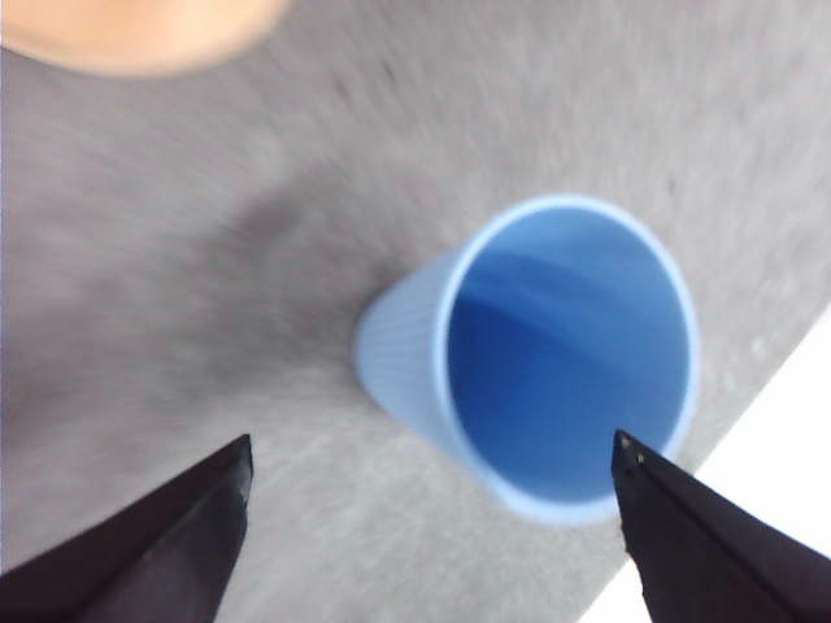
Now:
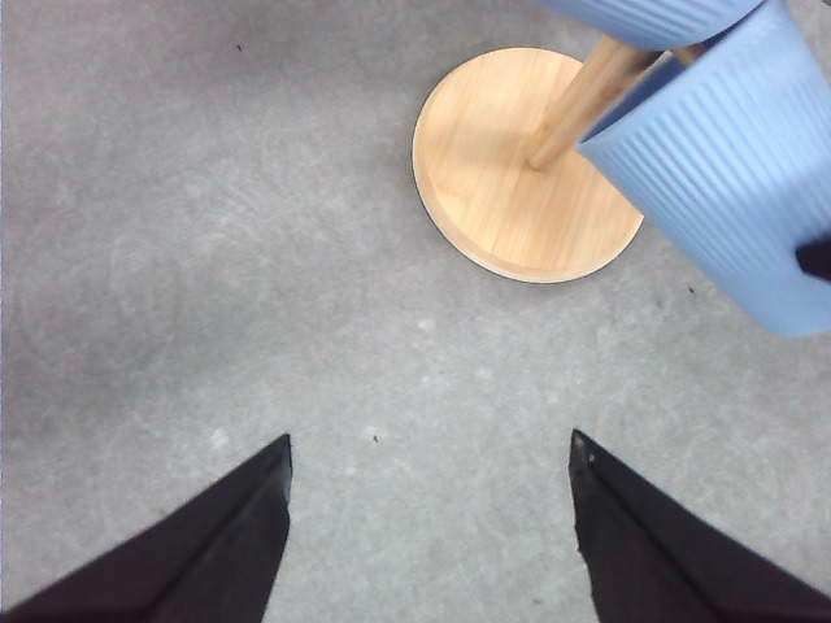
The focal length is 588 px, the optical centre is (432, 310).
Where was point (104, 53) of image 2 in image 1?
out of view
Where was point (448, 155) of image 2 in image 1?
out of view
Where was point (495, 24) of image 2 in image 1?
out of view
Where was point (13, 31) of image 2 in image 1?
out of view
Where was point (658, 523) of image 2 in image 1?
on the gripper
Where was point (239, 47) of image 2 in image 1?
out of view
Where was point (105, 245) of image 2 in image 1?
out of view
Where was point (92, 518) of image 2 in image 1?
out of view
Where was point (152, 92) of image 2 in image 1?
out of view
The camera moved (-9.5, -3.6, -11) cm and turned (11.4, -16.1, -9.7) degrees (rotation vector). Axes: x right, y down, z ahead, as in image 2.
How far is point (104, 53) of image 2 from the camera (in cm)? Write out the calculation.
Match in image 1: out of view, so can't triangulate
Depth: about 34.3 cm
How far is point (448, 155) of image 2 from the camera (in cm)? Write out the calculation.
Match in image 1: out of view, so can't triangulate
Depth: about 35.6 cm
